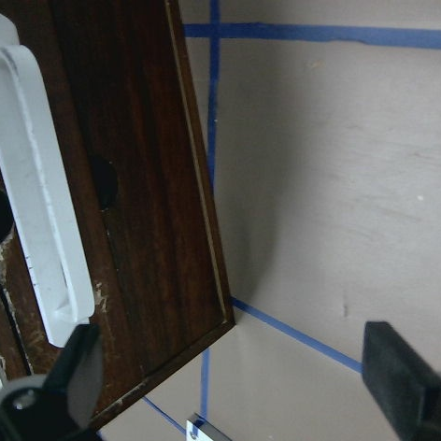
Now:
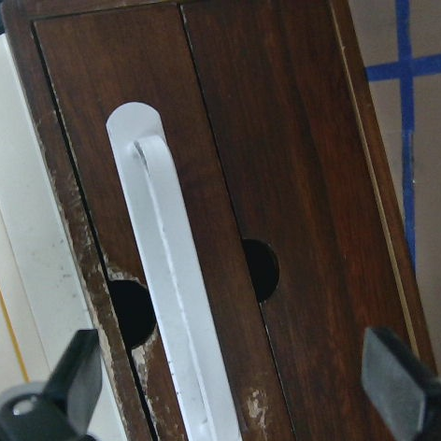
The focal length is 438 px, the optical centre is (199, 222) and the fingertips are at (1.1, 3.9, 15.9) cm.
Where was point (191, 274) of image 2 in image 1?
[57, 172]
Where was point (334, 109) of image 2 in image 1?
[160, 54]
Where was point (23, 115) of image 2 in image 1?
out of view
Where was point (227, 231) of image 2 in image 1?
[76, 146]
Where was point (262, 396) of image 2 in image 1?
[104, 287]
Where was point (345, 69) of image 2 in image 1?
[168, 22]
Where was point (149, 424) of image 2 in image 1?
[7, 314]
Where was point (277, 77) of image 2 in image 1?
[118, 16]
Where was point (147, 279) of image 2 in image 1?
[5, 182]
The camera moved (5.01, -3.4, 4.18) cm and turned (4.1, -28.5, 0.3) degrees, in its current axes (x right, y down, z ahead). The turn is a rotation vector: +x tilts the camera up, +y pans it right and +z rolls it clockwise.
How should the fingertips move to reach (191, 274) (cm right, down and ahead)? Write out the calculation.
In image 1: (57, 172)
Lens distortion: small
Without the rotation = (57, 172) rotated by (-4.1, 28.5, -0.3) degrees = (281, 205)
Disparity in x = 281 - 191 = 90 px
Pixels from centre = 281 - 199 = 82 px
Depth = (focal length × move right - pixels from centre × move ahead) / disparity = (438 × 5.01 - 82 × 4.18) / 90 = (2194.38 - 342.76) / 90 = 1851.62 / 90 = 20.6 cm
Right of the camera = (x - centre x) × depth / focal length = (191 - 199) × 20.6 / 438 = -0.4 cm
Down from the camera = (y - centre y) × depth / focal length = (274 - 222) × 20.6 / 438 = 2.4 cm
Offset = (right, down, depth) - fingertips = (-0.4, 2.4, 20.6) - (1.1, 3.9, 15.9) = (-1.5, -1.5, 4.7) cm
Would closing now pinch that exact spot? no
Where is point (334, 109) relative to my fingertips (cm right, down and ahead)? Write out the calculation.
In image 1: (160, 54)
Lens distortion: small
Without the rotation = (160, 54) rotated by (-4.1, 28.5, -0.3) degrees = (386, 77)
Disparity in x = 386 - 334 = 52 px
Pixels from centre = 386 - 199 = 187 px
Depth = (focal length × move right - pixels from centre × move ahead) / disparity = (438 × 5.01 - 187 × 4.18) / 52 = (2194.38 - 781.66) / 52 = 1412.72 / 52 = 27.2 cm
Right of the camera = (x - centre x) × depth / focal length = (334 - 199) × 27.2 / 438 = 8.4 cm
Down from the camera = (y - centre y) × depth / focal length = (109 - 222) × 27.2 / 438 = -7.0 cm
Offset = (right, down, depth) - fingertips = (8.4, -7.0, 27.2) - (1.1, 3.9, 15.9) = (7.3, -10.9, 11.3) cm
Would closing now pinch that exact spot? no
